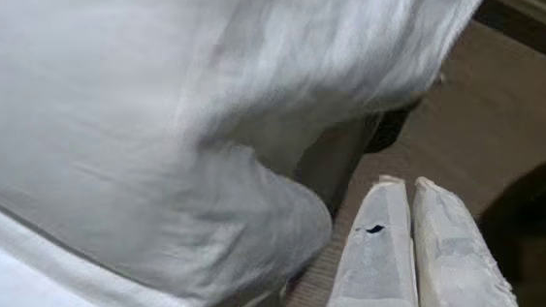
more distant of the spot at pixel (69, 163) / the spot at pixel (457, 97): The spot at pixel (457, 97)
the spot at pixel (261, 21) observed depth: 18.5 cm
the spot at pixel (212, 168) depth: 18.7 cm
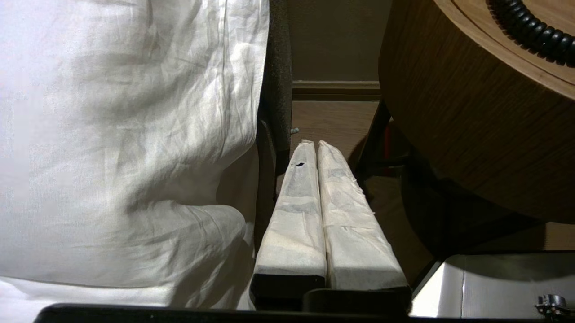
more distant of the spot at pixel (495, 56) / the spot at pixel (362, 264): The spot at pixel (495, 56)
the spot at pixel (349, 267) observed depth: 7.3 cm
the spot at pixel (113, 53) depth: 16.1 cm
